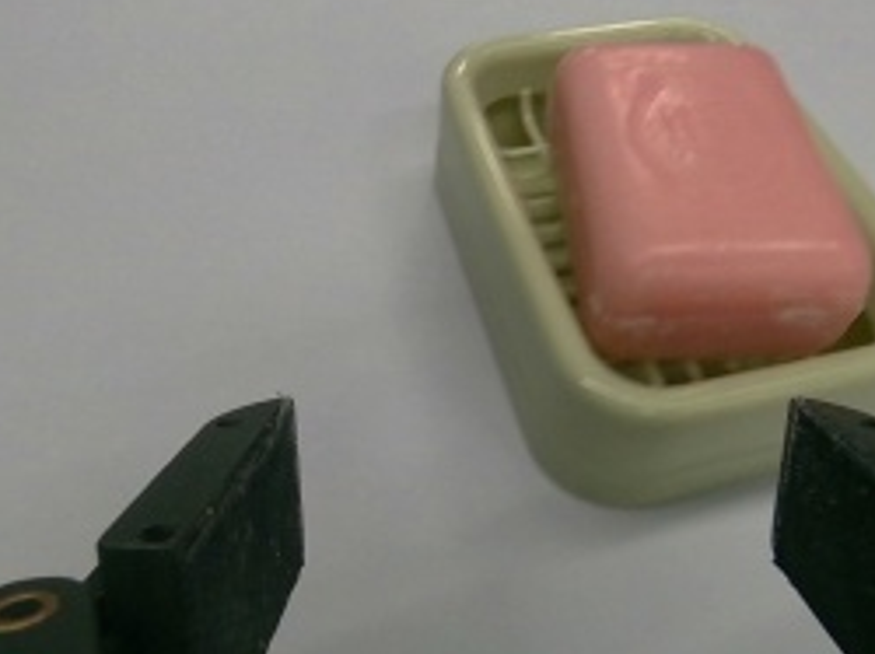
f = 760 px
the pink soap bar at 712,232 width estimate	2.1 inches.
